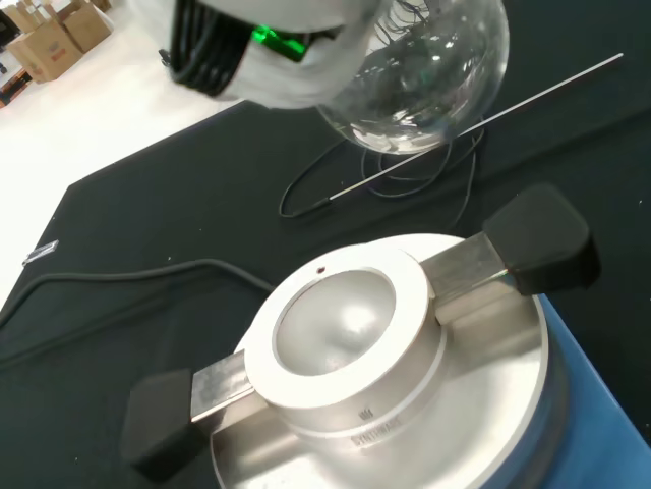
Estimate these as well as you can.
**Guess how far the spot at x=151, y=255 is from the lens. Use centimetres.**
Its depth is about 60.0 cm.

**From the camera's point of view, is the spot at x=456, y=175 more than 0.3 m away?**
Yes

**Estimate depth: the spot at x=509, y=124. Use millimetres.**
484 mm or so.

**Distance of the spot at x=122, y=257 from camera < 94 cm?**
Yes

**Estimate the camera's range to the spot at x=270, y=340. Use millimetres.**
Roughly 244 mm.

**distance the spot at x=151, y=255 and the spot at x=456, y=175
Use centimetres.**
~30.4 cm

